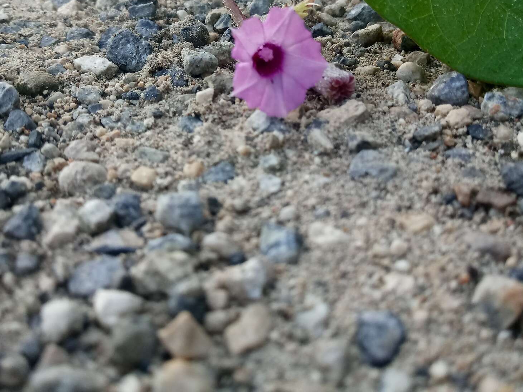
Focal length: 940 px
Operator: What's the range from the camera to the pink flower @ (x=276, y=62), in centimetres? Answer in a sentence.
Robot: The pink flower @ (x=276, y=62) sits about 17.8 cm away.
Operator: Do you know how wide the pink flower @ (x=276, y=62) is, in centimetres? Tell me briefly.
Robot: 1.8 cm, roughly.
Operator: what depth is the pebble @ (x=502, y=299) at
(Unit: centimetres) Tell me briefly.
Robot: Roughly 14.1 cm from the viewpoint.
